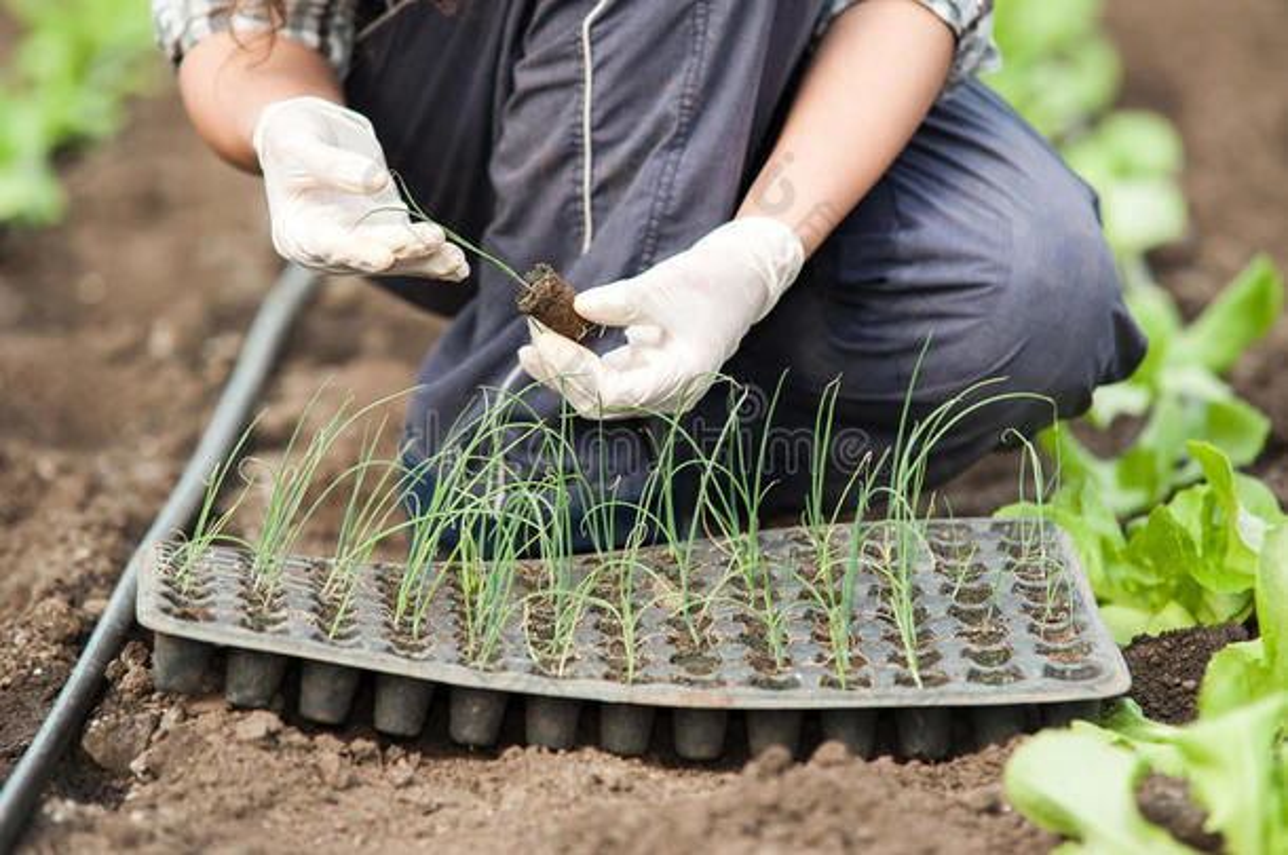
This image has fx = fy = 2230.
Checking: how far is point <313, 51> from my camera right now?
approx. 1.45m
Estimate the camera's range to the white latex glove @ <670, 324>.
approx. 1.31m
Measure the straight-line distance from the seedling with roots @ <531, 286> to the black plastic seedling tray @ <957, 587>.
approx. 0.31m
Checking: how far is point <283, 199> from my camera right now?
approx. 1.34m
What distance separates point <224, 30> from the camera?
approx. 1.44m
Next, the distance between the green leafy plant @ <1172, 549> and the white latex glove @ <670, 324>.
approx. 0.34m
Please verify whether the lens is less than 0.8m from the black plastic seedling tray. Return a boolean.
false
